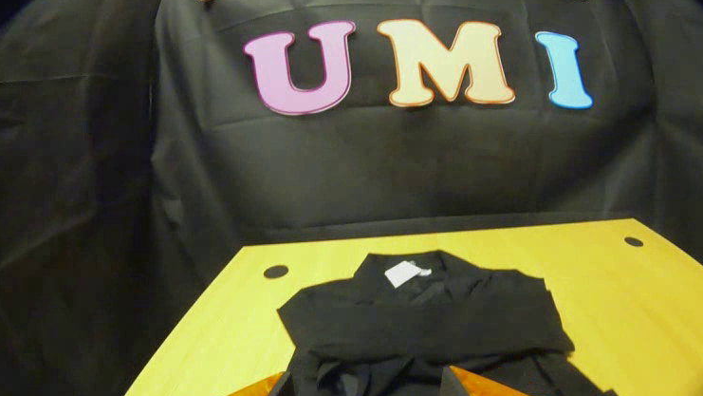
Depth of pixel (x=349, y=262) from the viewer?
[A] 55.6 cm
[B] 28.7 cm
[C] 209.2 cm
[D] 107.9 cm
A
How far away does pixel (x=584, y=321) sit from the point where this was shot?
[A] 15.9 cm
[B] 28.6 cm
B
What's the distance from my viewpoint to pixel (x=406, y=285)?
[A] 43.8 cm
[B] 94.1 cm
A
How far does the camera sit from pixel (x=471, y=103)?
[A] 72.2 cm
[B] 33.1 cm
A
Tell me the distance between the camera and pixel (x=284, y=364).
[A] 30.3 cm
[B] 46.6 cm
A
Looking at this photo, what's the depth of pixel (x=136, y=142)?
[A] 66.8 cm
[B] 35.5 cm
A
If you stretched a string from pixel (x=406, y=285) straight to pixel (x=136, y=142), how long would it be?
[A] 366.7 cm
[B] 79.7 cm
[C] 170.9 cm
B
What's the camera's distance to pixel (x=298, y=121)?
[A] 77.1 cm
[B] 46.6 cm
A
